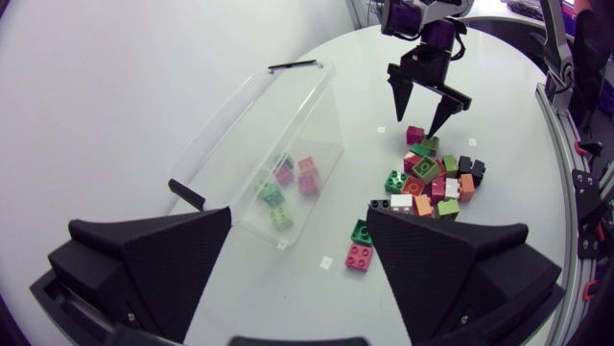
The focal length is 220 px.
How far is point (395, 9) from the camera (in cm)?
20.6
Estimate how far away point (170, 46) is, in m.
0.47
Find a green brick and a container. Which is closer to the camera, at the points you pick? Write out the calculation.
Green brick: at (397, 177), depth ≈ 32.4 cm
Container: at (275, 111), depth ≈ 46.5 cm
Comparison: 32.4 < 46.5
Closer: green brick
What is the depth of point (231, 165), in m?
0.39
